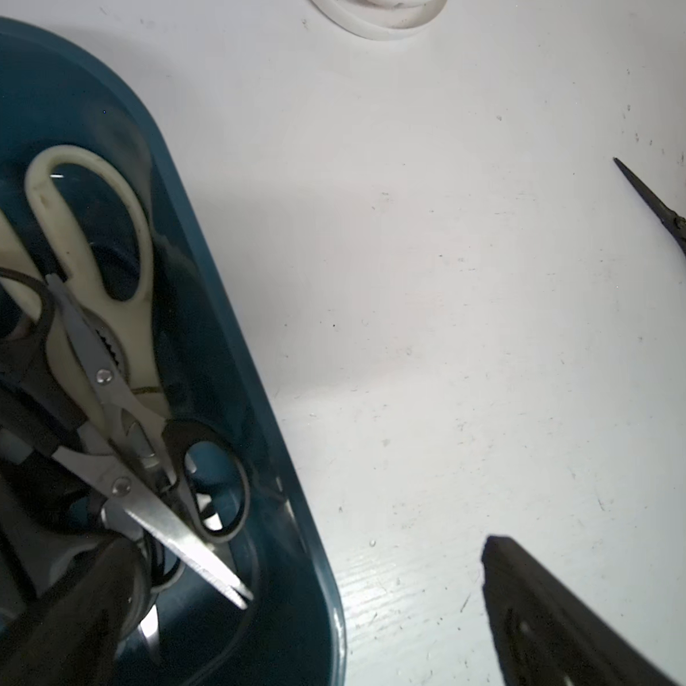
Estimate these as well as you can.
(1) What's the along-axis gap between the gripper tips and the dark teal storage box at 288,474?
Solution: Approx. 3.2 centimeters
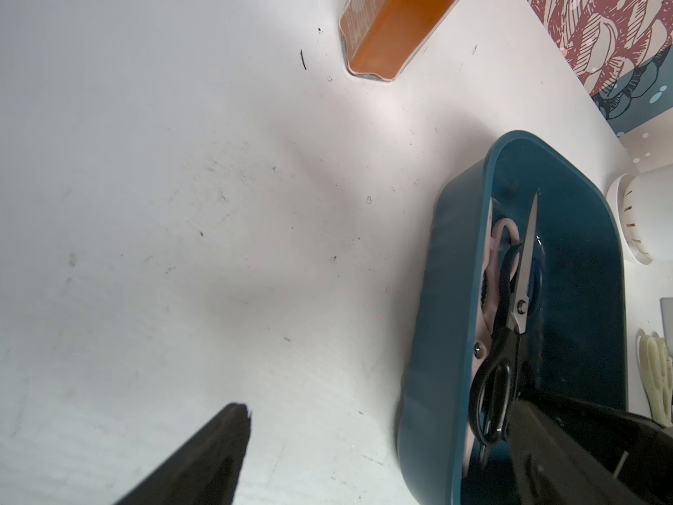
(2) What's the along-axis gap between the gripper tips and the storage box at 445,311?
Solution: Approx. 7.3 centimeters
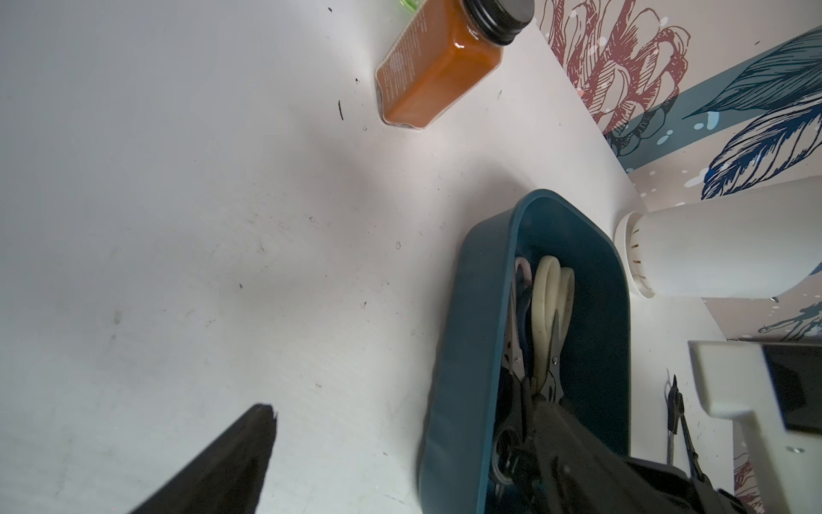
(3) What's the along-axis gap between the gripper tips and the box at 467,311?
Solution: Approx. 9.7 centimeters
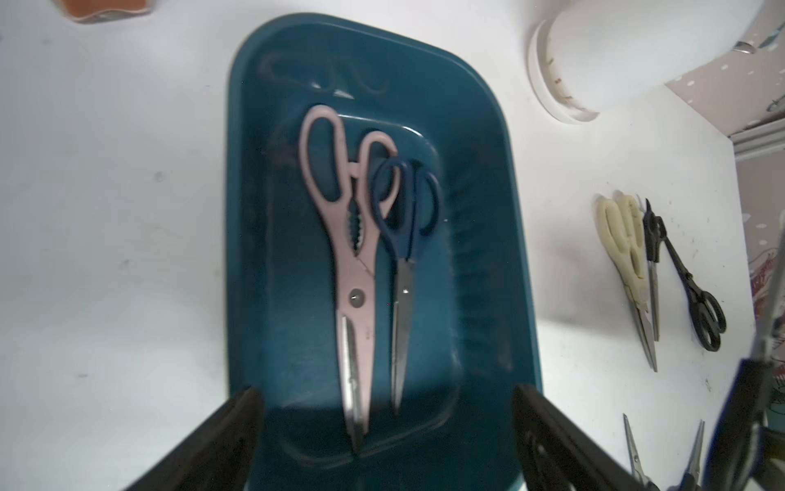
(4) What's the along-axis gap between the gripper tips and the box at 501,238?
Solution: Approx. 10.1 centimeters
